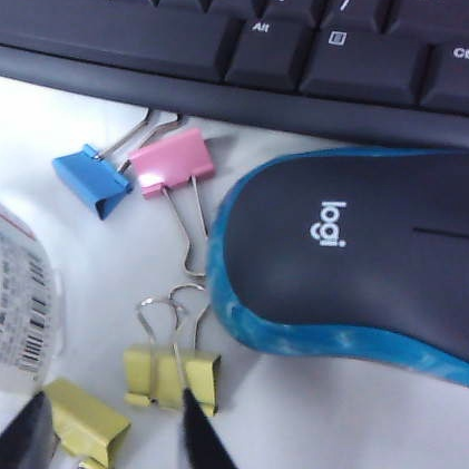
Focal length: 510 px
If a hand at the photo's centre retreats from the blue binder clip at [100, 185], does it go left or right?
Right.
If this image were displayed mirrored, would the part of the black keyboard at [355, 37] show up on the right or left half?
Left.
